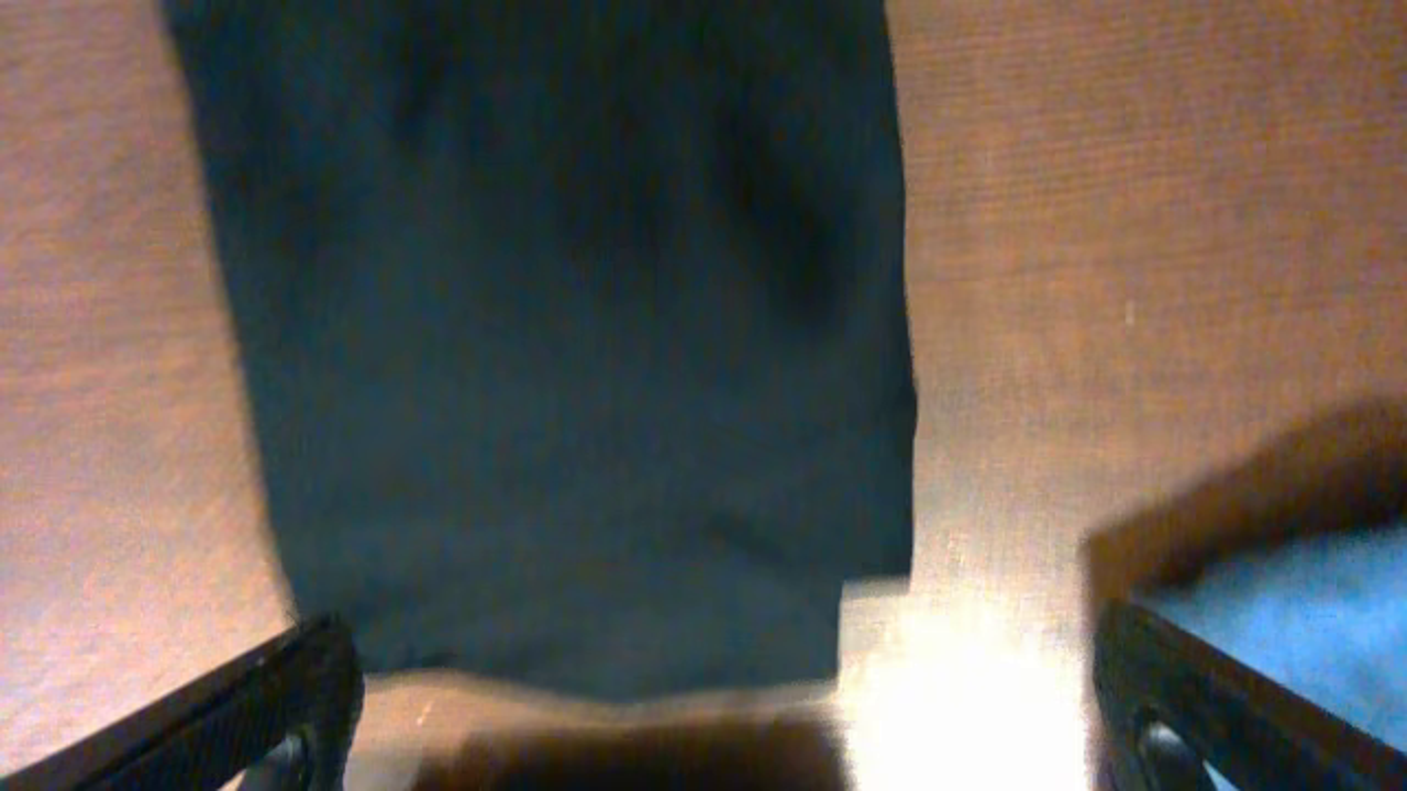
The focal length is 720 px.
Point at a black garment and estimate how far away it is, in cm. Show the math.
Position in the image: (559, 196)
Opposite edges: (242, 350), (906, 350)
Span in pixels = 906 - 242 = 664 px
Physical span: about 17.2 cm
Depth = focal length * physical span / span in pixels = 720 * 17.2 / 664 = 18.7 cm
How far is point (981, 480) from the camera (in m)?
0.181
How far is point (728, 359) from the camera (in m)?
0.172
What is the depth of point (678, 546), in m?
0.184
